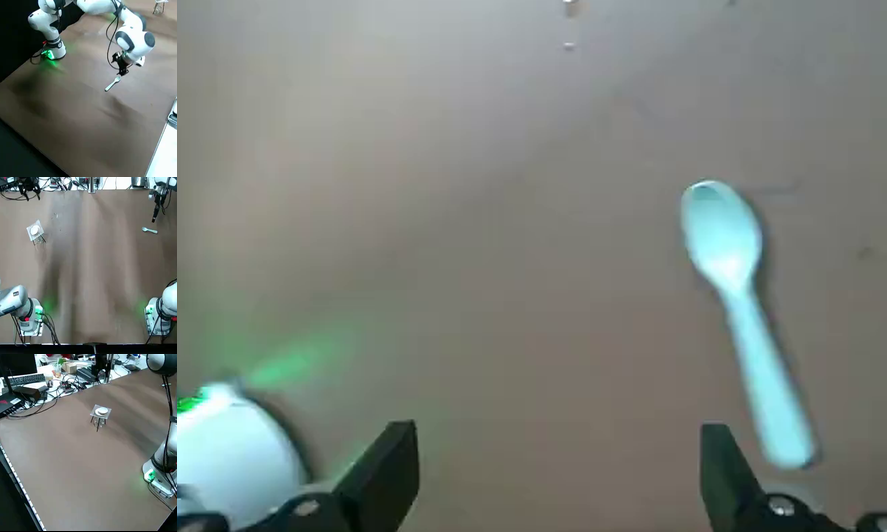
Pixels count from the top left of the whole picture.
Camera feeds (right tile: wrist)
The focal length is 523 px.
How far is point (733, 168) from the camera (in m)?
0.250
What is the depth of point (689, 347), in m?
0.290
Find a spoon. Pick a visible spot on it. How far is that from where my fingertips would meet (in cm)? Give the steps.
Where the fingertips would meet: at (563, 431), depth ≈ 15.6 cm
Spoon: at (743, 313), depth ≈ 26.3 cm
Forward = object depth - fingertip depth = 26.3 - 15.6 = 10.7 cm
Right of the fingertips ≈ 8.6 cm
Down from the fingertips ≈ -2.2 cm
Total distance = √(forward² + right² + down²) = √(10.7² + 8.6² + (-2.2)²) = 13.9 cm
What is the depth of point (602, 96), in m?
0.270
